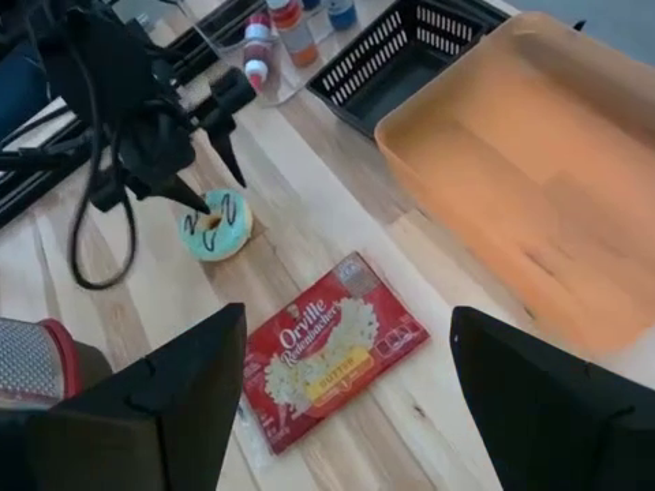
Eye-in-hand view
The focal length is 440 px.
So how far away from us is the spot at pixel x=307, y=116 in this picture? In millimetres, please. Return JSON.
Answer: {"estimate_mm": 524}
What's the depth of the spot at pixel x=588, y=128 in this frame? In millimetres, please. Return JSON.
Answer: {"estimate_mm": 412}
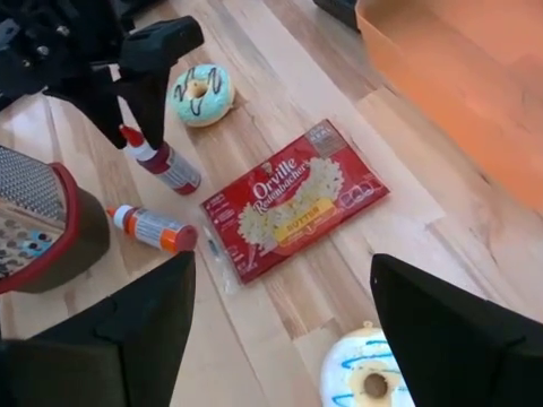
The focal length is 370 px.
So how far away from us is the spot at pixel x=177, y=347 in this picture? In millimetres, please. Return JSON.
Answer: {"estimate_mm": 88}
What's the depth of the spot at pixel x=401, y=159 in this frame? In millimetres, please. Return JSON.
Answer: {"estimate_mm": 363}
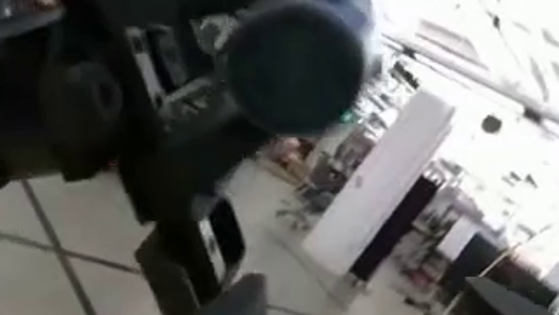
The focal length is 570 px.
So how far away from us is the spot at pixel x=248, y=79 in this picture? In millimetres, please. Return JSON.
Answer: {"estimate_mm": 147}
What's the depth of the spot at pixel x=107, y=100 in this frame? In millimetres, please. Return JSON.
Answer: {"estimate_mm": 185}
